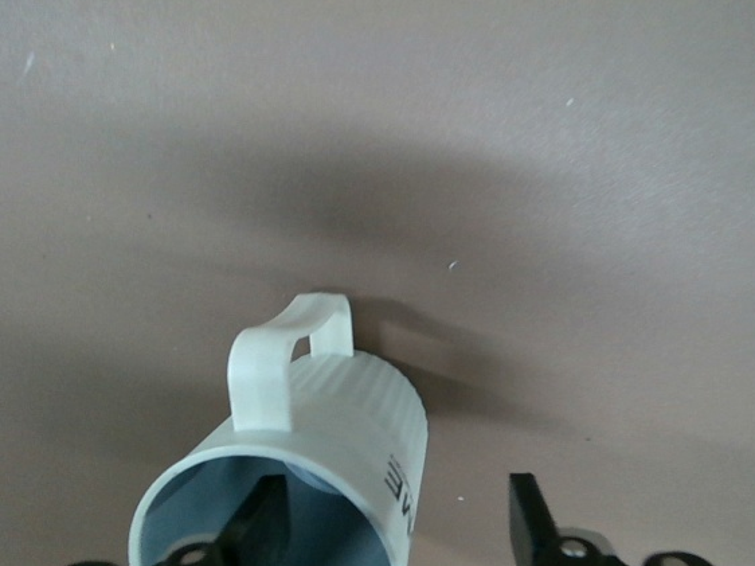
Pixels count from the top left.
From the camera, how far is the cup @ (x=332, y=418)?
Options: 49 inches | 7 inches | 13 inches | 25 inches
7 inches
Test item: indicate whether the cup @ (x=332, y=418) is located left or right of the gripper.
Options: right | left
left
